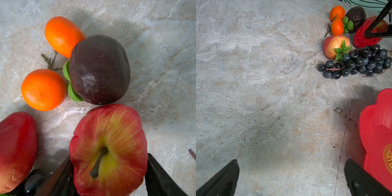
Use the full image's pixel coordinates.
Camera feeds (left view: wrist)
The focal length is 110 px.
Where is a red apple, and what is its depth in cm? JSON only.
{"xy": [110, 135], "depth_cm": 7.5}
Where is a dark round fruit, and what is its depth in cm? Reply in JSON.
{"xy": [99, 69], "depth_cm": 8.6}
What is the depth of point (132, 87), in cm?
14.0
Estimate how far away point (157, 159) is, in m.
0.136
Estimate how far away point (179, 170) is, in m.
0.135
